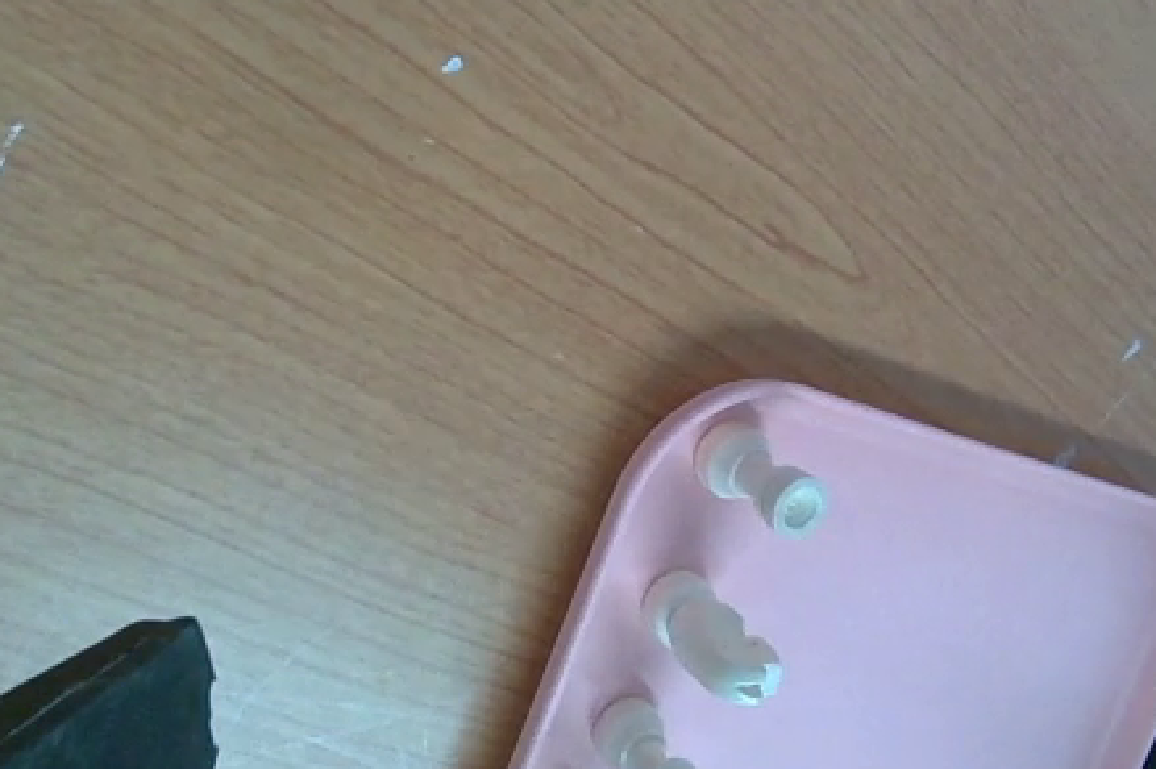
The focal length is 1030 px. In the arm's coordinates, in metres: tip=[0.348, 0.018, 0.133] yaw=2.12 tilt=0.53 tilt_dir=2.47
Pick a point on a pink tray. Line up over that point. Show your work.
Pink tray: at (986, 604)
Going straight down, the gripper lands at: (388, 355)
Offset right in the image: about 0.160 m
Offset up in the image: about -0.097 m
Image right, in the arm's axes = (cos(yaw), sin(yaw)) = (cos(2.12), sin(2.12)) = (-0.522, 0.853)
Image up, in the arm's axes = (-sin(yaw), cos(yaw)) = (-0.853, -0.522)
Move = offset right * image right + offset up * image up = 0.160 * (-0.522, 0.853) + (-0.097) * (-0.853, -0.522) = (-0.001, 0.187) m
Target = tip + move = (0.348, 0.018) + (-0.001, 0.187) = (0.347, 0.205) m
Length of the move = sqrt((-0.001)^2 + 0.187^2) = 0.187 m
Lined up before moving (within 0.02 m)? 0.187 >= 0.02, so no
